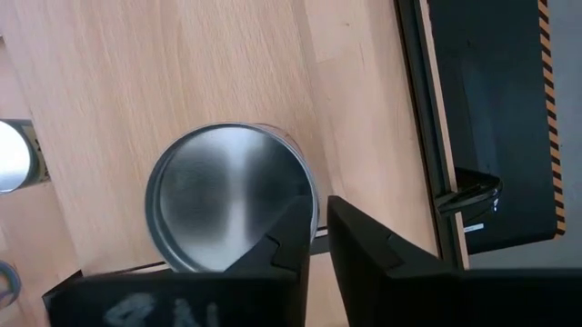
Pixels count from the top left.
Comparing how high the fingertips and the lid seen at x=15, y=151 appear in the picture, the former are lower.
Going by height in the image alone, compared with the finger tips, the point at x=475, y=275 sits lower.
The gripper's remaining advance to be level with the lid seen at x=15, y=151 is 0.14 m.
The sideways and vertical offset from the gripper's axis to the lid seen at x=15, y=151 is 0.25 m to the left and 0.02 m down.
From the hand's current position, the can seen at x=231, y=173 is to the left.
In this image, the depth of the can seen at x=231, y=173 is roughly 0.11 m.
